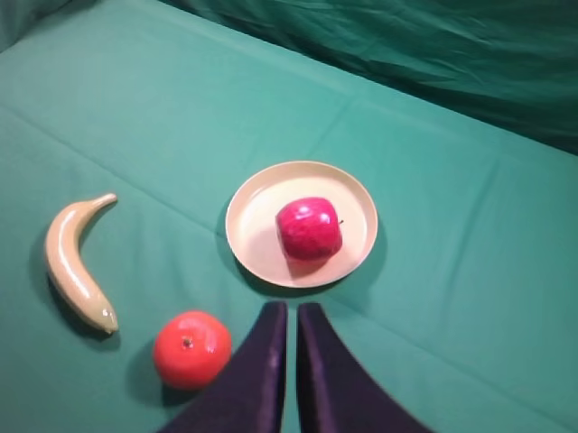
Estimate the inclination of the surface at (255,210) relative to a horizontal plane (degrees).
Roughly 4 degrees
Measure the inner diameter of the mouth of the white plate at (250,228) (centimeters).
Roughly 17.3cm
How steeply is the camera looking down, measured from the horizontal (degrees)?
Roughly 56 degrees
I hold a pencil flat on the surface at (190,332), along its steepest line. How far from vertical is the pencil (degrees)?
Roughly 86 degrees
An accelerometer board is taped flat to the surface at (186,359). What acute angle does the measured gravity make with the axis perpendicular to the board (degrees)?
Roughly 19 degrees
